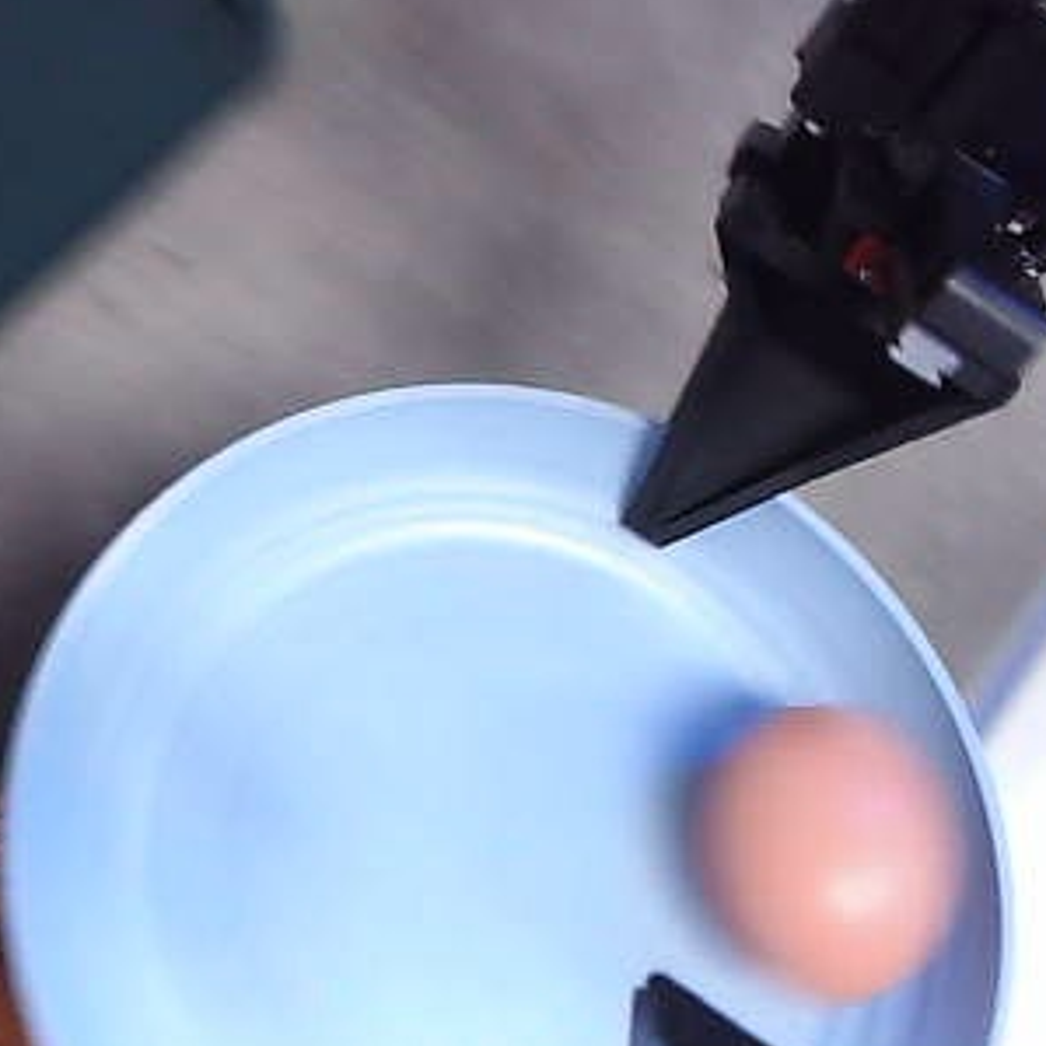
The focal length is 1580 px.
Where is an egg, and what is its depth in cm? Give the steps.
Position in the image: (827, 820)
Opposite edges: (731, 748), (933, 951)
Size in pixels = √((933 − 731)² + (951 − 748)²) = 286 px
Real size ≈ 5.2 cm
Distance from the camera = focal length × real size ÷ size in pixels = 1580 × 5.2 ÷ 286 = 28.7 cm
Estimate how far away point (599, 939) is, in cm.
31.3
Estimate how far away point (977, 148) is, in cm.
28.1
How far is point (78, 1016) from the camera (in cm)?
28.7
